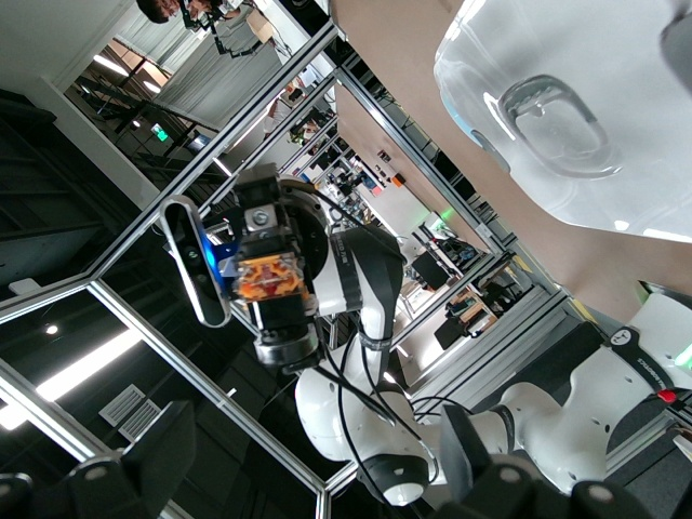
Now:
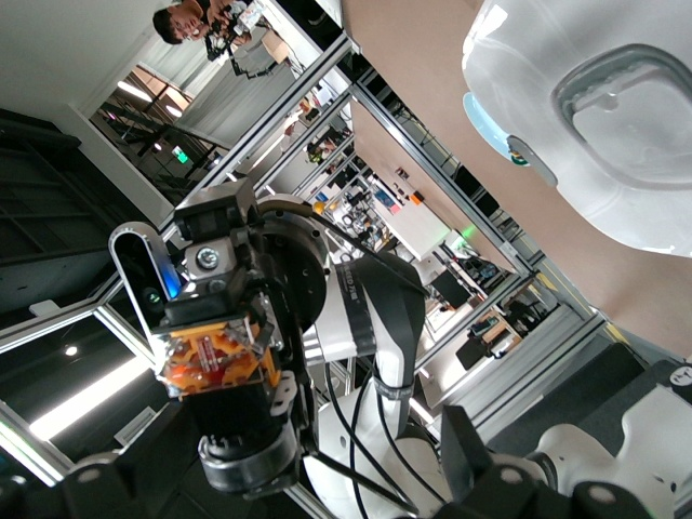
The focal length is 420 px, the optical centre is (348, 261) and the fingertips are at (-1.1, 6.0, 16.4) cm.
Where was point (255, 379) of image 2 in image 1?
[296, 292]
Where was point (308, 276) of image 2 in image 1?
[315, 238]
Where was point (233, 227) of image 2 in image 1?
[273, 197]
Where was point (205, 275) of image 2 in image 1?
[260, 228]
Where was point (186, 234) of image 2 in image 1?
[241, 201]
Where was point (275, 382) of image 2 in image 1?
[306, 297]
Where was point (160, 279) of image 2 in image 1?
[198, 240]
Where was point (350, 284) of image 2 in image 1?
[342, 250]
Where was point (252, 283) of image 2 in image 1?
[288, 235]
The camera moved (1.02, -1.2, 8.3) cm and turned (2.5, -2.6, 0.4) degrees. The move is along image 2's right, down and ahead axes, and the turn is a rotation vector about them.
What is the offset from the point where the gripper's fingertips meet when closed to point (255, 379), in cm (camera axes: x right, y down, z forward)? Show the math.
In image 1: (296, 292)
Lens distortion: small
With the camera's turn undone = (296, 292) rotated by (-2.5, 2.6, -0.4) degrees = (315, 311)
Shift in y = 311 − 379 = -68 px
Pixels from centre = 311 − 261 = 50 px
Depth = (focal length × move down − pixels from centre × move ahead) ÷ shift = (420 × (-1.2) − 50 × 8.3) ÷ (-68) = (-504 − 415) ÷ (-68) = -919 ÷ (-68) = 13.5 cm
Right of the camera = (x − centre x) × depth ÷ focal length = (255 − 348) × 13.5 ÷ 420 = -3.0 cm
Down from the camera = (y − centre y) × depth ÷ focal length = (379 − 261) × 13.5 ÷ 420 = 3.8 cm
Offset = (right, down, depth) − fingertips = (-3.0, 3.8, 13.5) − (-1.1, 6.0, 16.4) = (-1.9, -2.2, -2.9) cm
Between the fingers? no
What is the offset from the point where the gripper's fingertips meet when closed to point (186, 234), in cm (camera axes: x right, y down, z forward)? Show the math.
In image 1: (241, 201)
Lens distortion: small
With the camera's turn undone = (241, 201) rotated by (-2.5, 2.6, -0.4) degrees = (261, 221)
Shift in x = 261 − 186 = 75 px
Pixels from centre = 261 − 348 = -87 px
Depth = (focal length × move right − pixels from centre × move ahead) ÷ shift = (420 × 1.02 − (-87) × 8.3) ÷ 75 = (428.4 − (-722.1)) ÷ 75 = 1150.5 ÷ 75 = 15.3 cm
Right of the camera = (x − centre x) × depth ÷ focal length = (186 − 348) × 15.3 ÷ 420 = -5.9 cm
Down from the camera = (y − centre y) × depth ÷ focal length = (234 − 261) × 15.3 ÷ 420 = -1.0 cm
Offset = (right, down, depth) − fingertips = (-5.9, -1.0, 15.3) − (-1.1, 6.0, 16.4) = (-4.8, -7.0, -1.1) cm
Between the fingers? no
